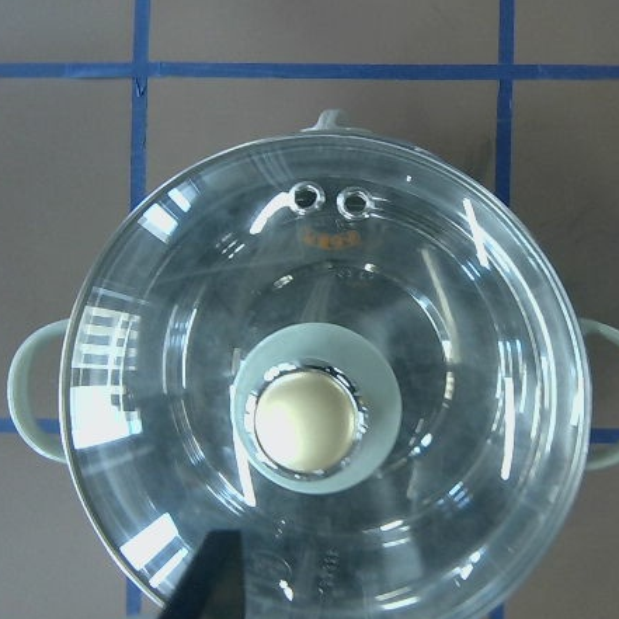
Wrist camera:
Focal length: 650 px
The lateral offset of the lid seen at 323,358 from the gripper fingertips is 4 cm to the left.
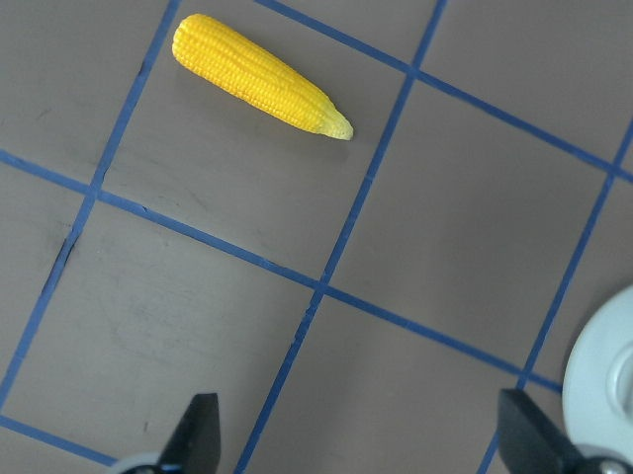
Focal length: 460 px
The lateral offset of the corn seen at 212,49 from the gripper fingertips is 11 cm to the left.
